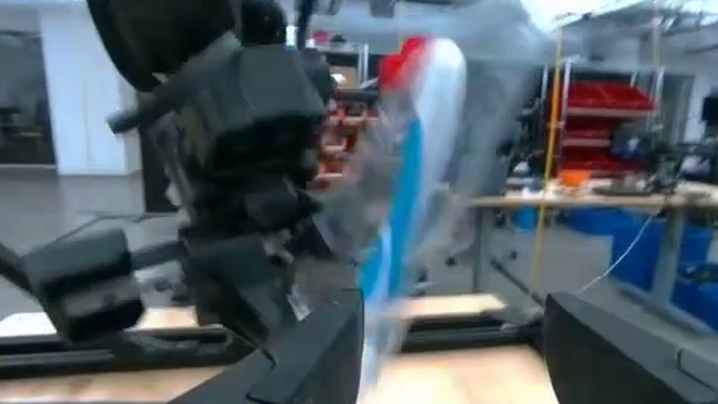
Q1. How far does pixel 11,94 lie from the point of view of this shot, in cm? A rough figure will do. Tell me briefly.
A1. Along the camera's viewing axis, pixel 11,94 is 496 centimetres out.

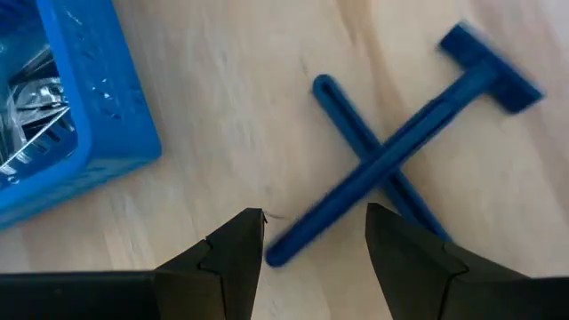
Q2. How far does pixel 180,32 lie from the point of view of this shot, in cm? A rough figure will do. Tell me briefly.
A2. Along the camera's viewing axis, pixel 180,32 is 14 centimetres out.

